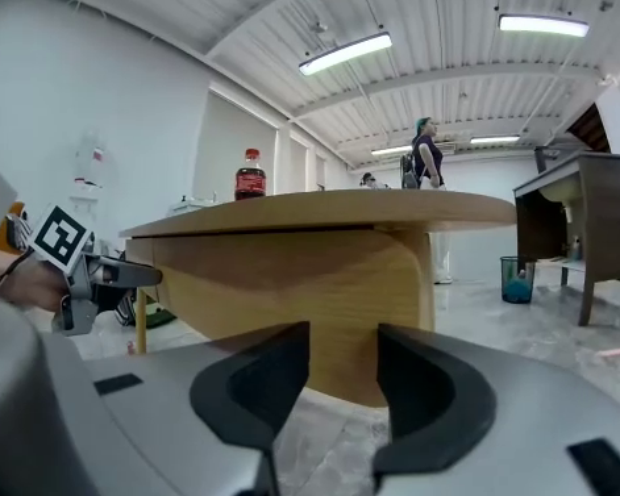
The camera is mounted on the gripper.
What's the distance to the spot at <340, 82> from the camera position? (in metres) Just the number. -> 2.593
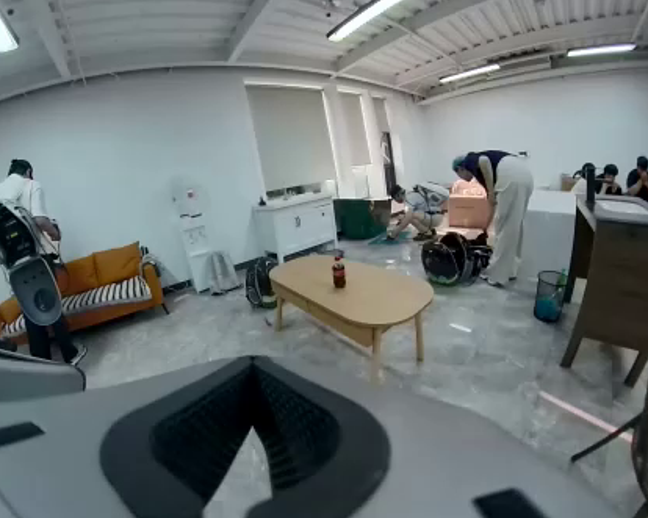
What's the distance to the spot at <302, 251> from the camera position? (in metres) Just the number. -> 3.323
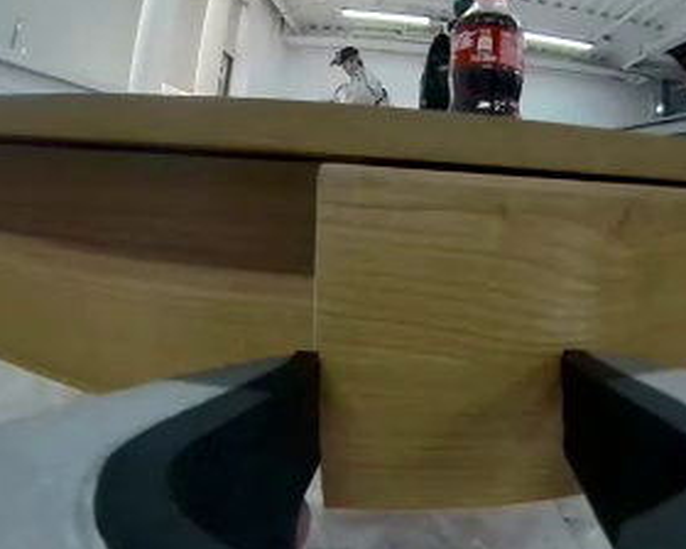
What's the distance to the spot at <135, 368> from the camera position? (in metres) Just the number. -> 0.173
